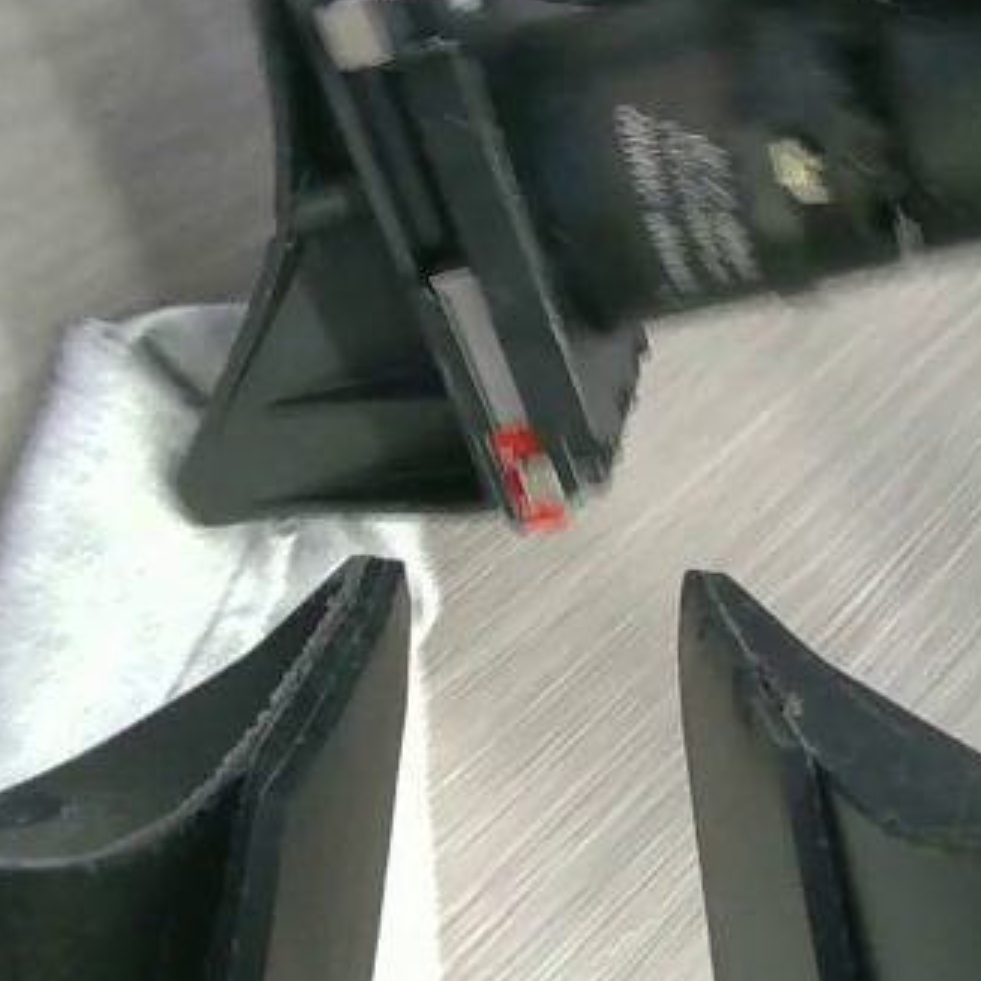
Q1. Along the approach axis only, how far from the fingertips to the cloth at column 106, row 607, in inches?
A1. 2.2 in more.

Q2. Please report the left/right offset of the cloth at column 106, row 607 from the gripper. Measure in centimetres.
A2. My estimate is 9.8 cm left.

